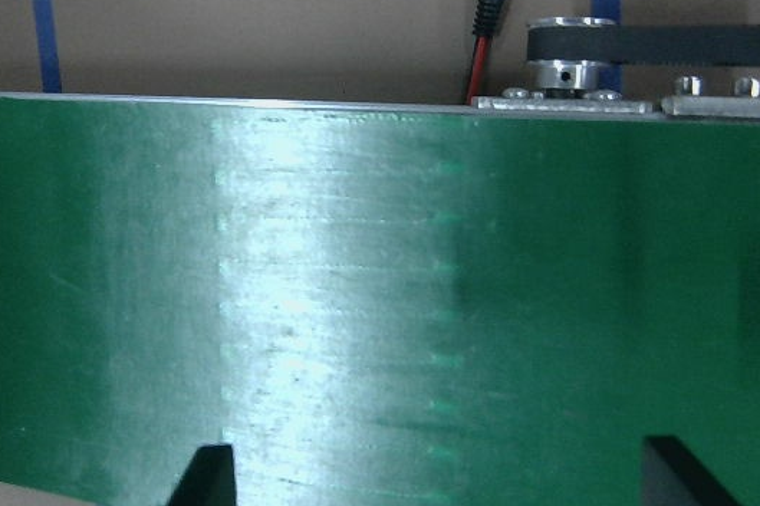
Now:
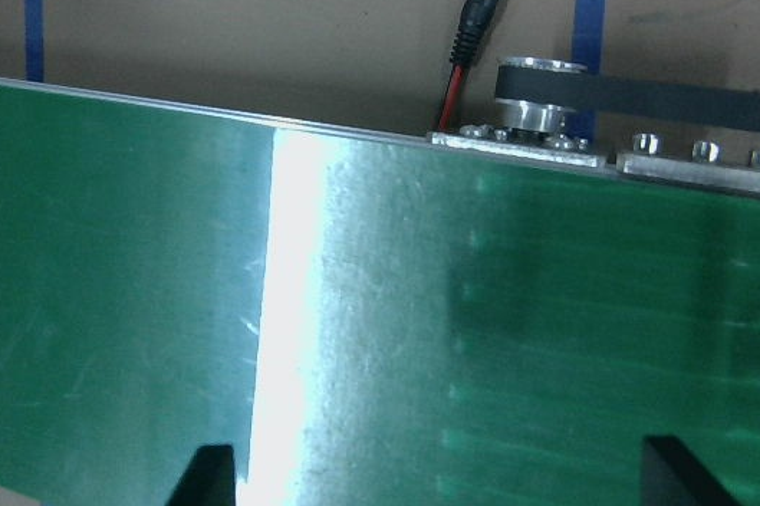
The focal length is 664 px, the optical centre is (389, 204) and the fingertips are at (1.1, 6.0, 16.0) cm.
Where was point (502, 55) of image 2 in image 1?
[527, 20]
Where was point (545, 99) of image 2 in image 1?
[578, 56]
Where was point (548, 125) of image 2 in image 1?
[583, 82]
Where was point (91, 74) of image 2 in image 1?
[109, 83]
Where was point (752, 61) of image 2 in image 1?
out of view
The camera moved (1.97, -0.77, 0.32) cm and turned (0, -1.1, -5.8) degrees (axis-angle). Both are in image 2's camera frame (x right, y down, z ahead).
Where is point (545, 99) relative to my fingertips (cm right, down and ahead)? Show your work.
Match in image 1: (578, 56)
Lens distortion: small
With the camera's turn undone = (578, 56) rotated by (0, 1.1, 5.8) degrees = (606, 76)
Disparity in x = 606 - 545 = 61 px
Pixels from centre = 606 - 389 = 217 px
Depth = (focal length * move right - pixels from centre * move ahead) / disparity = (664 * 1.97 - 217 * 0.32) / 61 = (1308.08 - 69.44) / 61 = 1238.64 / 61 = 20.3 cm
Right of the camera = (x - centre x) * depth / focal length = (545 - 389) * 20.3 / 664 = 4.8 cm
Down from the camera = (y - centre y) * depth / focal length = (99 - 204) * 20.3 / 664 = -3.2 cm
From the fingertips = (right, down, depth) - fingertips = (4.8, -3.2, 20.3) - (1.1, 6.0, 16.0) = (3.7, -9.2, 4.3) cm
Between the fingers? no
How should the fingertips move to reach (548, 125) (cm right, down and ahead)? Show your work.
Match in image 1: (583, 82)
Lens distortion: small
With the camera's turn undone = (583, 82) rotated by (0, 1.1, 5.8) degrees = (608, 102)
Disparity in x = 608 - 548 = 60 px
Pixels from centre = 608 - 389 = 219 px
Depth = (focal length * move right - pixels from centre * move ahead) / disparity = (664 * 1.97 - 219 * 0.32) / 60 = (1308.08 - 70.08) / 60 = 1238 / 60 = 20.6 cm
Right of the camera = (x - centre x) * depth / focal length = (548 - 389) * 20.6 / 664 = 4.9 cm
Down from the camera = (y - centre y) * depth / focal length = (125 - 204) * 20.6 / 664 = -2.5 cm
From the fingertips = (right, down, depth) - fingertips = (4.9, -2.5, 20.6) - (1.1, 6.0, 16.0) = (3.8, -8.5, 4.6) cm
Between the fingers? no
